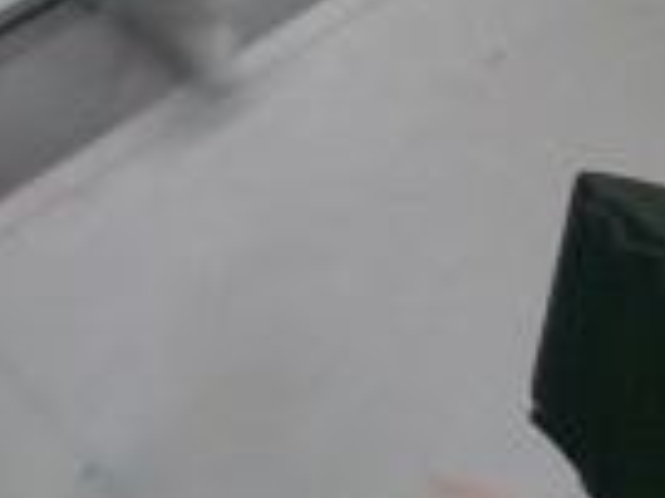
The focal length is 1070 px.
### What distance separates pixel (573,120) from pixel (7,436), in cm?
12.5 cm.

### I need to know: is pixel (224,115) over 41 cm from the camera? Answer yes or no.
No.

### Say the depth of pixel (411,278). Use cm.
18.9 cm.

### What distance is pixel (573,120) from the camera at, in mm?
220 mm.

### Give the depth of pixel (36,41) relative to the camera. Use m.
0.204 m.

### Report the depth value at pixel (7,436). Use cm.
15.4 cm.

